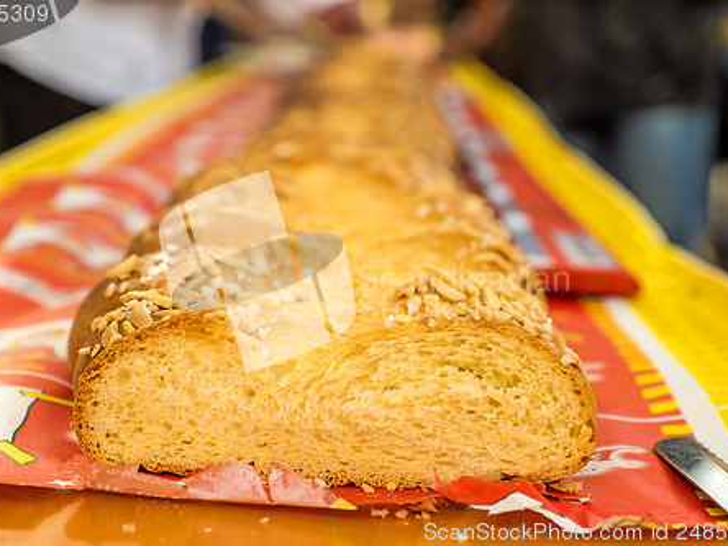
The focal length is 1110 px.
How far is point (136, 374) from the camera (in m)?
0.347
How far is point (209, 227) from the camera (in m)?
0.404
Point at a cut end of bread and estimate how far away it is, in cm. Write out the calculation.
Position in the image: (341, 407)
Edges: (76, 402), (592, 412)
Span in pixels = sqrt((592 - 76)^2 + (412 - 402)^2) = 516 px
Real span ≈ 16.3 cm
Distance = focal length * real span / span in pixels = 1110 * 16.3 / 516 = 35.1 cm
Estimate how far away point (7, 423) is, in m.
0.358
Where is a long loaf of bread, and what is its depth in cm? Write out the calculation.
Position in the image: (404, 338)
Edges: (74, 358), (536, 289)
Span in pixels = sqrt((536 - 74)^2 + (358 - 289)^2) = 467 px
Real span ≈ 14.9 cm
Distance = focal length * real span / span in pixels = 1110 * 14.9 / 467 = 35.4 cm
